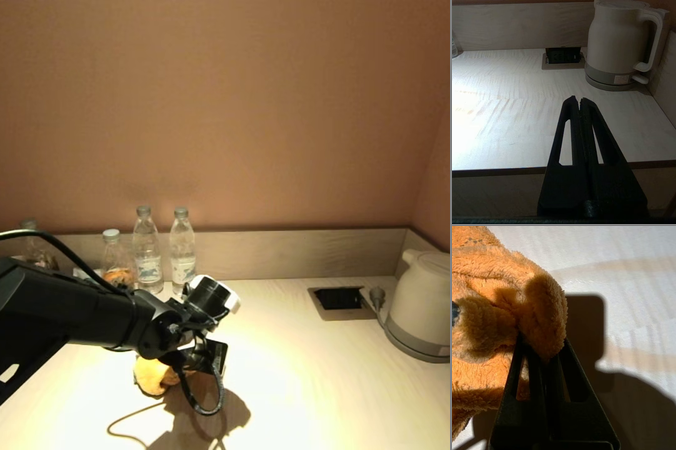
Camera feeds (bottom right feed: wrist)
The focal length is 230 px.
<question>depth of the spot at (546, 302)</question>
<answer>10.2 cm</answer>
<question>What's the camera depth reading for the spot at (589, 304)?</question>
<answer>17.3 cm</answer>
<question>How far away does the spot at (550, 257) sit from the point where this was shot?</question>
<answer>16.7 cm</answer>
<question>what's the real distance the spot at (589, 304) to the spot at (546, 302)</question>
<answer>7.6 cm</answer>
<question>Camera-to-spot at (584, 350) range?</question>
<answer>17.4 cm</answer>
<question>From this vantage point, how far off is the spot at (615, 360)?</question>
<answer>17.7 cm</answer>
